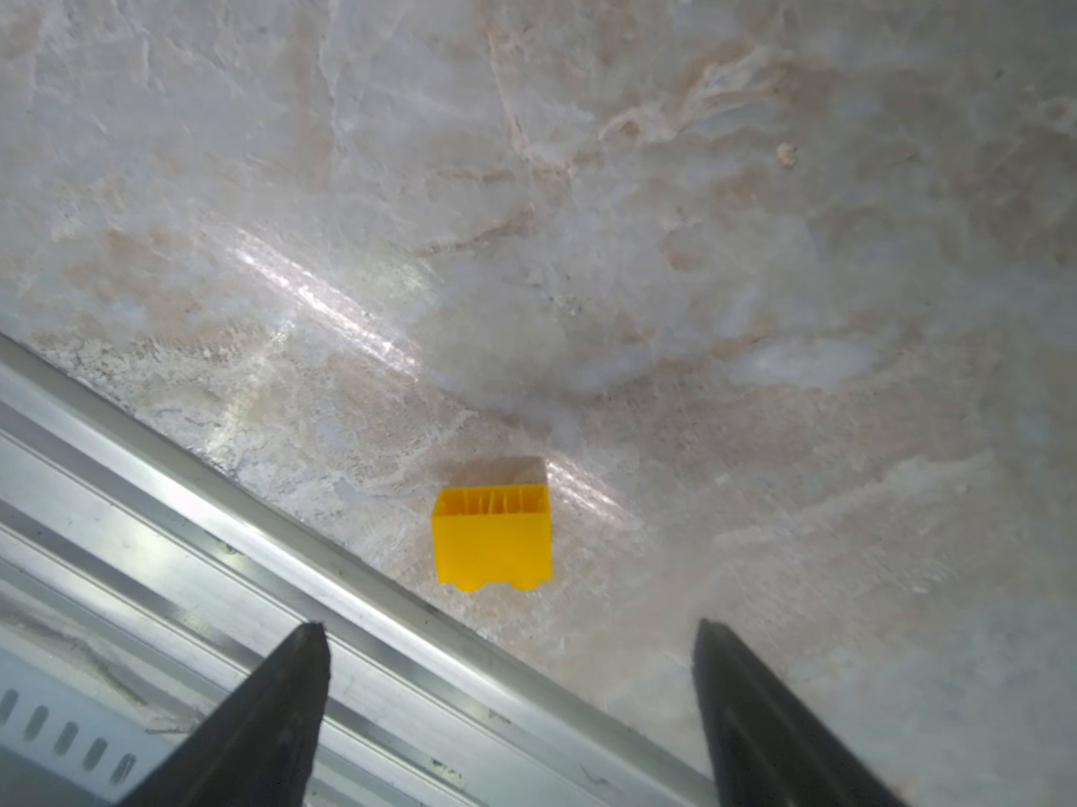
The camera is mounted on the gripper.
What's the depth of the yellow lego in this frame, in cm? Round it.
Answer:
13
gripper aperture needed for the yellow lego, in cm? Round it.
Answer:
3
